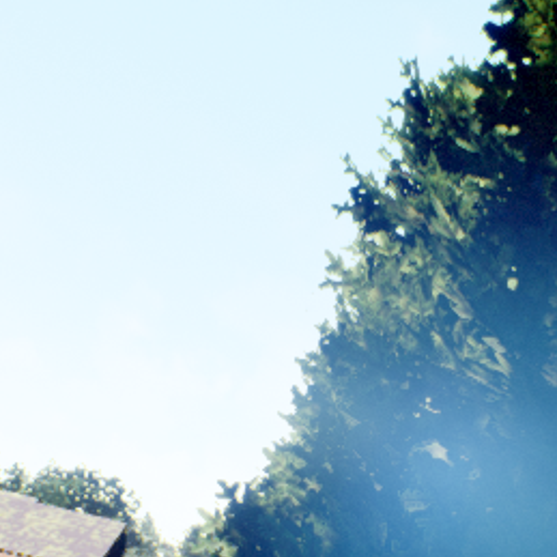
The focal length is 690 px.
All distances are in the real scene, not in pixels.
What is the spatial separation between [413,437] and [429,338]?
2.53 feet

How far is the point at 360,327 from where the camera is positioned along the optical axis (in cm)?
1196

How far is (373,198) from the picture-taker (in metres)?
13.1

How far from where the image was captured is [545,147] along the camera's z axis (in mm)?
4806

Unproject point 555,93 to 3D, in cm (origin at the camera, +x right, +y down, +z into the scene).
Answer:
(192, -123, 486)

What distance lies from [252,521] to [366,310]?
434 centimetres

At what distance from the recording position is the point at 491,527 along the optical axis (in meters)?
2.92

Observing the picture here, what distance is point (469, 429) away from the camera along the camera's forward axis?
4275 mm

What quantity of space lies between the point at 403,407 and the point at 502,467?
140 cm

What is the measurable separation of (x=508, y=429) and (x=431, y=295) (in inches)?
268

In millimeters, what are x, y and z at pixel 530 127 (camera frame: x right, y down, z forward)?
(1745, -1004, 4846)

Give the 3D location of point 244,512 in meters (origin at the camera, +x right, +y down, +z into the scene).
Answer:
(-0.51, 3.54, 10.09)

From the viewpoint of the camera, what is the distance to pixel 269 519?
3.55 m

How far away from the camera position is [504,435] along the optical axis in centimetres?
431

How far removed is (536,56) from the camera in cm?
548

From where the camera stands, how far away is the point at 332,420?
11172 mm
